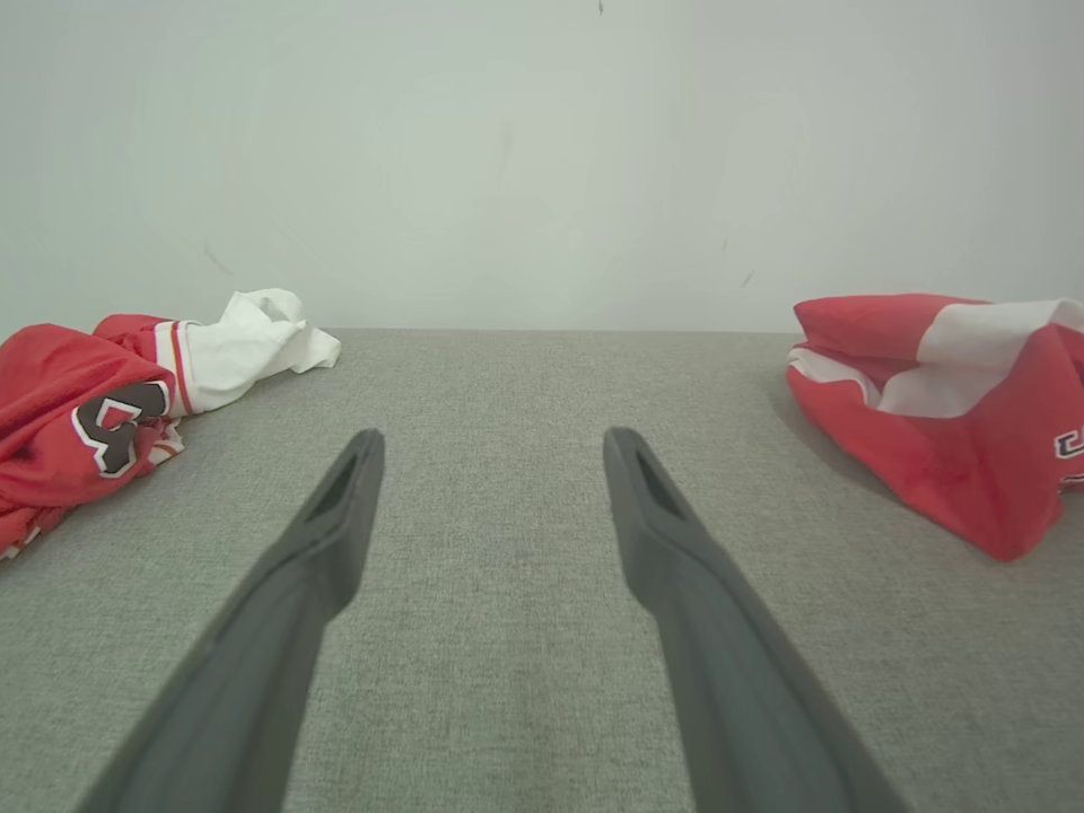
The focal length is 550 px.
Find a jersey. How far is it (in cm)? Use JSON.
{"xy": [24, 440], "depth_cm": 24.4}
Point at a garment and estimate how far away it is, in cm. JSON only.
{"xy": [994, 407], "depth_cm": 22.6}
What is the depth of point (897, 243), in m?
0.572
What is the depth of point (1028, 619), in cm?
20.3
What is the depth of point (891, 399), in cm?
26.7
